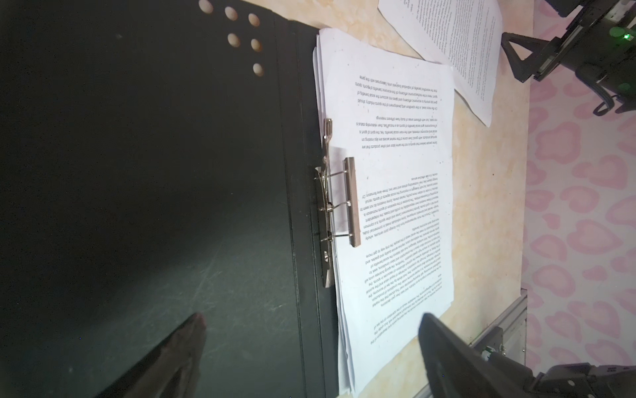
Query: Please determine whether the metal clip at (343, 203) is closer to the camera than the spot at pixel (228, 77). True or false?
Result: false
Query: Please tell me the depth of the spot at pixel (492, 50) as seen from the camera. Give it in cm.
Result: Somewhere near 38.8 cm.
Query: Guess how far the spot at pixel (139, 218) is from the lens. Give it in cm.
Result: 12.0 cm.
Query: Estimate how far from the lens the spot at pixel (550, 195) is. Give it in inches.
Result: Looks like 21.6 in.
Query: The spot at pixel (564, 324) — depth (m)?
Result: 0.537 m.
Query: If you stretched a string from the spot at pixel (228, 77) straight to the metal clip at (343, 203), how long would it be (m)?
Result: 0.116 m
